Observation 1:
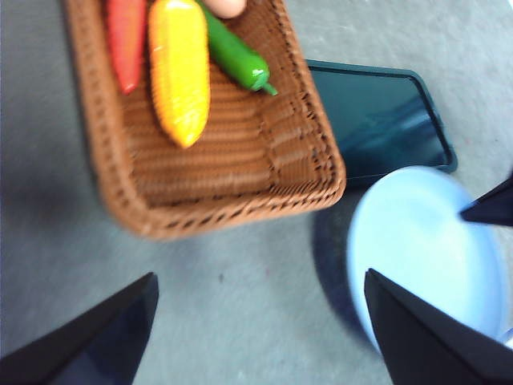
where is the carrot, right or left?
Left.

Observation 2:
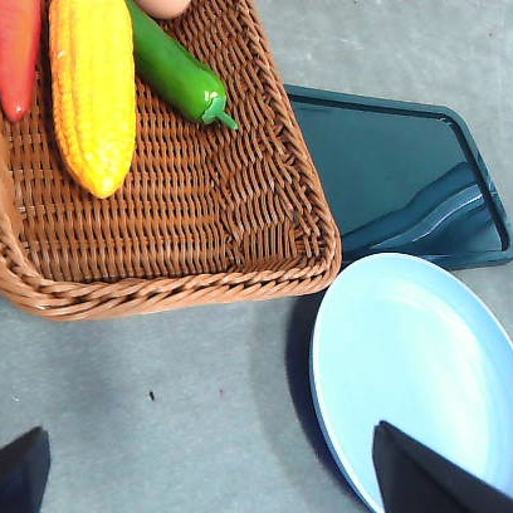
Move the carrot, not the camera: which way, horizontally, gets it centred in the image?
Right.

